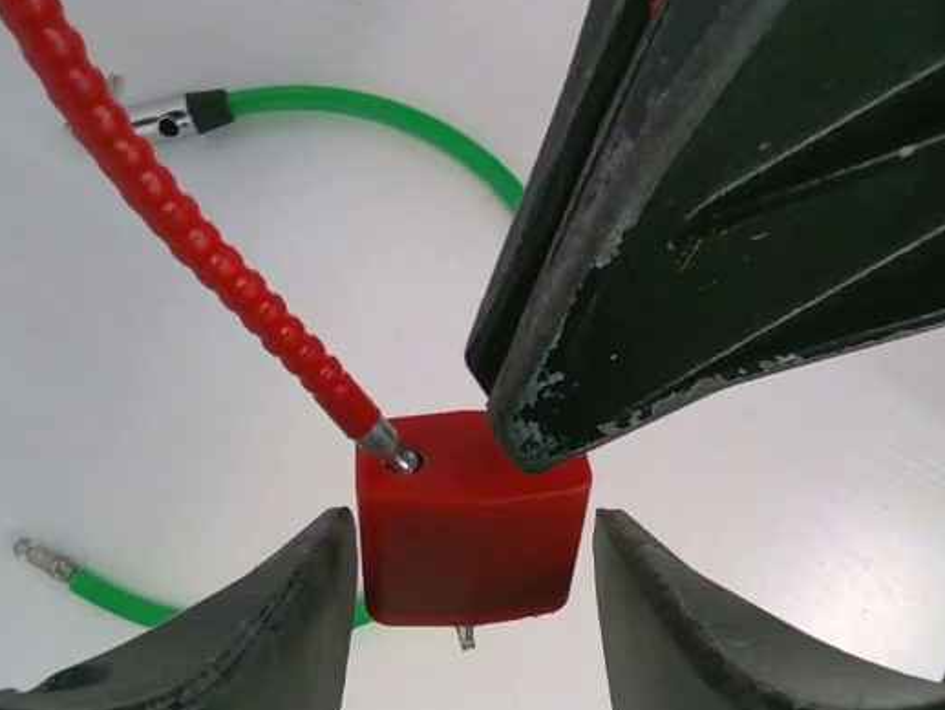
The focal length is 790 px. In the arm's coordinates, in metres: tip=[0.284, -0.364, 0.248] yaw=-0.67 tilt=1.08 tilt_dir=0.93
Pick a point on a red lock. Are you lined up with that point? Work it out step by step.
Red lock: at (470, 526)
Spot straight below the gripper: (474, 526)
Error right in the picture ≈ 0.001 m
Error up in the picture ≈ -0.003 m
Picture right, in the arm's axes = (cos(yaw), sin(yaw)) = (cos(-0.67), sin(-0.67)) = (0.784, -0.621)
Picture up, in the arm's axes = (-sin(yaw), cos(yaw)) = (0.621, 0.784)
Move = error right × picture right + error up × picture up = 0.001 × (0.784, -0.621) + (-0.003) × (0.621, 0.784) = (-0.001, -0.003) m
New position = tip + move = (0.284, -0.364) + (-0.001, -0.003) = (0.283, -0.367) m
Distance to move = √((-0.001)² + (-0.003)²) = 0.003 m
Lined up (within 0.02 m)? 0.003 < 0.02, so yes
